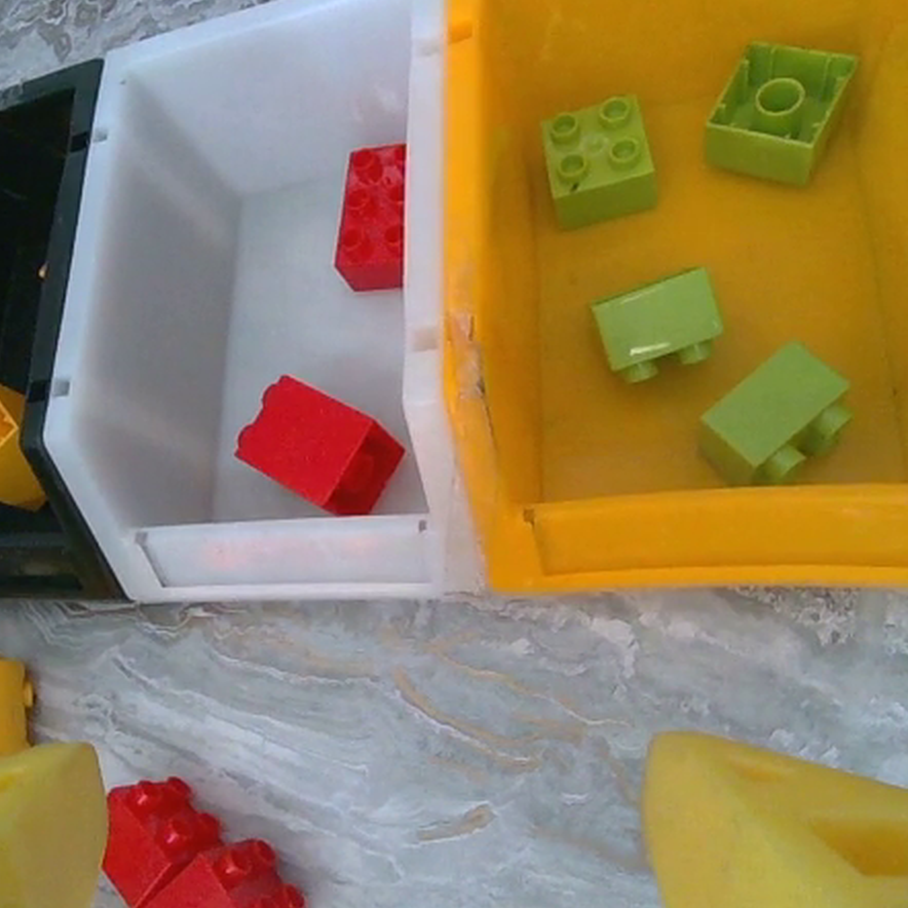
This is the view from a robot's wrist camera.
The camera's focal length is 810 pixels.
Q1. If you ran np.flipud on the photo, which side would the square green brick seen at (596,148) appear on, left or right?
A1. right

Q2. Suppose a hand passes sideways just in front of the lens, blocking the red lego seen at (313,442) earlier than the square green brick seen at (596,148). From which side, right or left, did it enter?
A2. left

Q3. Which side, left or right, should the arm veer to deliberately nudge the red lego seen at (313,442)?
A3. left

